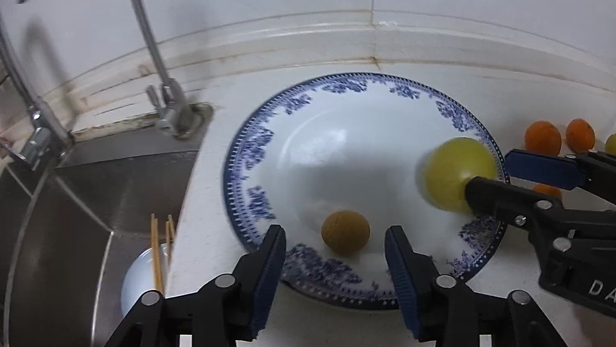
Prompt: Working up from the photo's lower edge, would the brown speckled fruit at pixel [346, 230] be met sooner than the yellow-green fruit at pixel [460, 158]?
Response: Yes.

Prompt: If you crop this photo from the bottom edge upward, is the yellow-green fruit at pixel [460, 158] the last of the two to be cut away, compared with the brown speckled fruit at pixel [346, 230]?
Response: Yes.

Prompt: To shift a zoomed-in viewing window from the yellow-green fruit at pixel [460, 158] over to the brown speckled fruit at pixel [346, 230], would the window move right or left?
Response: Left.

